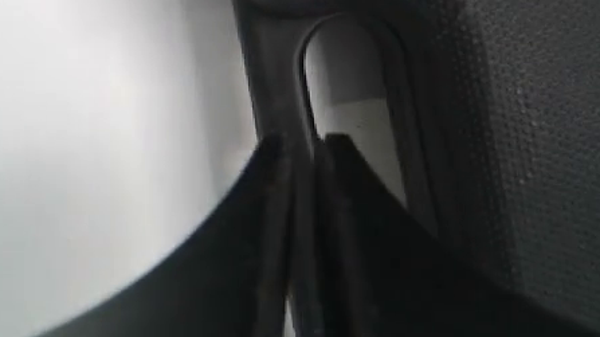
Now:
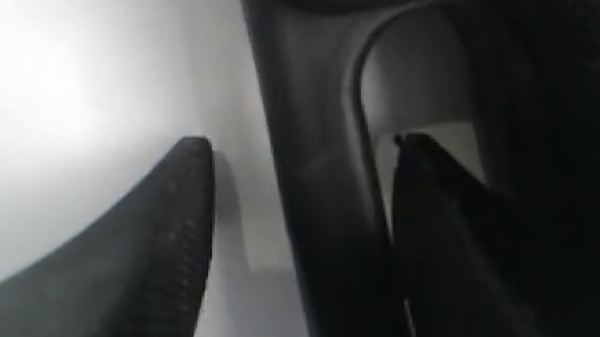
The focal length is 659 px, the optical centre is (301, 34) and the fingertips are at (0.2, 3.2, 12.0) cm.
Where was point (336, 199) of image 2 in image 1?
[287, 126]
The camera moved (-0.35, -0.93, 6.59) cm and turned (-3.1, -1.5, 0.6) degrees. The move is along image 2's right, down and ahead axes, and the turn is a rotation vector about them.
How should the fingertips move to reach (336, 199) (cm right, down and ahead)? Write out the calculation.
Same point in image 1: (287, 126)
Lens distortion: small
Without the rotation = (287, 126) rotated by (3.1, 1.5, -0.6) degrees = (305, 90)
Shift in y = 90 - 199 = -109 px
Pixels from centre = 90 - 34 = 56 px
Depth = (focal length * move down - pixels from centre * move ahead) / shift = (659 * (-0.93) - 56 * 6.59) / (-109) = (-612.87 - 369.04) / (-109) = -981.91 / (-109) = 9.0 cm
Right of the camera = (x - centre x) * depth / focal length = (336 - 301) * 9.0 / 659 = 0.5 cm
Down from the camera = (y - centre y) * depth / focal length = (199 - 34) * 9.0 / 659 = 2.3 cm
Offset = (right, down, depth) - fingertips = (0.5, 2.3, 9.0) - (0.2, 3.2, 12.0) = (0.3, -0.9, -3.0) cm
Between the fingers? no
